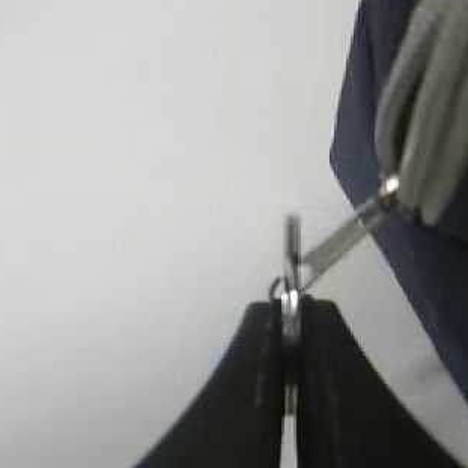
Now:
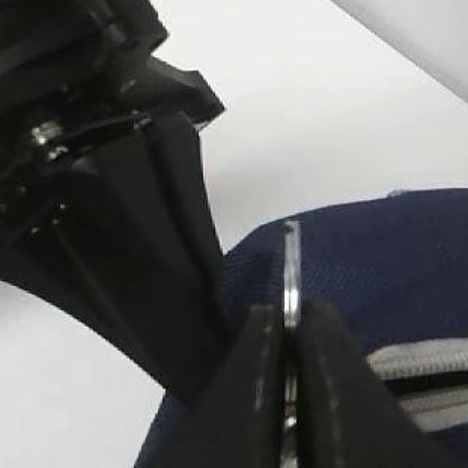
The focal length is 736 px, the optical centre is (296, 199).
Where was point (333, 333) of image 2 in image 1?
on the gripper
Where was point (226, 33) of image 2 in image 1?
out of view
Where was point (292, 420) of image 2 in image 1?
on the gripper
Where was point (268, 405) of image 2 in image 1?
on the gripper
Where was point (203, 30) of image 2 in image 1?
out of view
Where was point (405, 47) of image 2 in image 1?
out of view
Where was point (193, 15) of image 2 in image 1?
out of view
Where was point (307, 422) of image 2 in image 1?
on the gripper
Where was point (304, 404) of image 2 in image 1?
on the gripper
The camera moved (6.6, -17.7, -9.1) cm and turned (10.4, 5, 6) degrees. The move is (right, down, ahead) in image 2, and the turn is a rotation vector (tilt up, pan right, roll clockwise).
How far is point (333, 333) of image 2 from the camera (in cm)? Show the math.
Same point in image 1: it moves with the camera, so can't triangulate
Depth ≈ 10.4 cm
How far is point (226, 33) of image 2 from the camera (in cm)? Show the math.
Same point in image 1: out of view, so can't triangulate
Depth ≈ 70.3 cm
